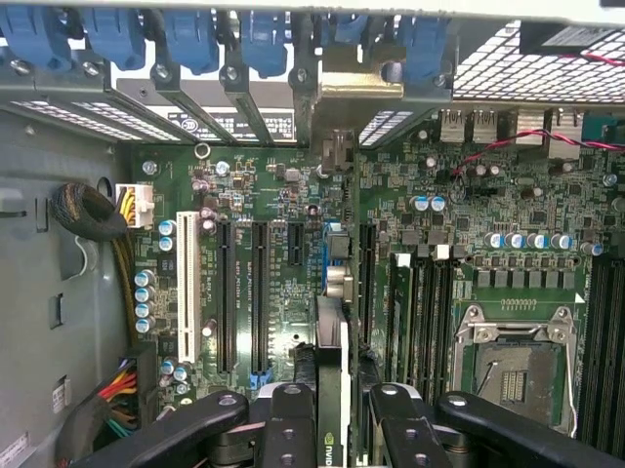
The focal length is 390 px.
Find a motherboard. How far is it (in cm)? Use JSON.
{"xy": [472, 272], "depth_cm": 23.0}
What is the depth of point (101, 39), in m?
0.098
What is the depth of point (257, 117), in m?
0.150
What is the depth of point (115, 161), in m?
0.214
